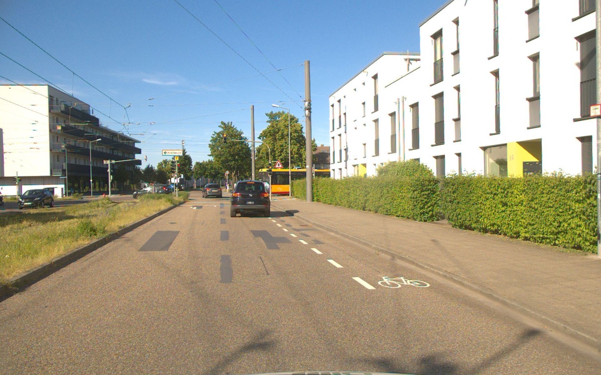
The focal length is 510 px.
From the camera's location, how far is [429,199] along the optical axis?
17.4 m

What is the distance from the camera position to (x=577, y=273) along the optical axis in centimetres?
761

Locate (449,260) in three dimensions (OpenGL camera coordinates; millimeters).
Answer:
(2675, -1338, -9347)

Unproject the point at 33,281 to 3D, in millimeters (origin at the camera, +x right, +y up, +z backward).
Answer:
(-4187, -1424, -7772)

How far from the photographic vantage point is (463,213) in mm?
14679

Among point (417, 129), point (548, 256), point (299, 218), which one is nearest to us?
point (548, 256)

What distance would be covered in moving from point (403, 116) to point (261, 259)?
802 inches

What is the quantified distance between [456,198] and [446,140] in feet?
30.7

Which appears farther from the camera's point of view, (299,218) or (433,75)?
(433,75)

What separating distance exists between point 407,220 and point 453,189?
2765mm

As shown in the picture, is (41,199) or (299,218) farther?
(41,199)

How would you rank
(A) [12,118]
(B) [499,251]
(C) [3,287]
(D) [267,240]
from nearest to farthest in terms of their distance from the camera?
1. (C) [3,287]
2. (B) [499,251]
3. (D) [267,240]
4. (A) [12,118]

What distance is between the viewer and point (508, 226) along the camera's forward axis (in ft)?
41.0

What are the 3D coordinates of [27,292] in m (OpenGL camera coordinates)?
(-3.85, -1.43, -7.00)

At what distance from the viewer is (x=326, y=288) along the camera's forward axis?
7.35 m

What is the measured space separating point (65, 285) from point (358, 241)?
786 cm

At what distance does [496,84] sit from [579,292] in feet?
48.4

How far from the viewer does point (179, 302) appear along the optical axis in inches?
258

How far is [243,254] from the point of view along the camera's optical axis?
35.6ft

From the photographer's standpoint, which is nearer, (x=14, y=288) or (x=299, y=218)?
(x=14, y=288)

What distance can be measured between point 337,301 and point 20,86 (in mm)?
84125

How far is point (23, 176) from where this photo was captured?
76820 millimetres

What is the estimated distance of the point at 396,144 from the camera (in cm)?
2998
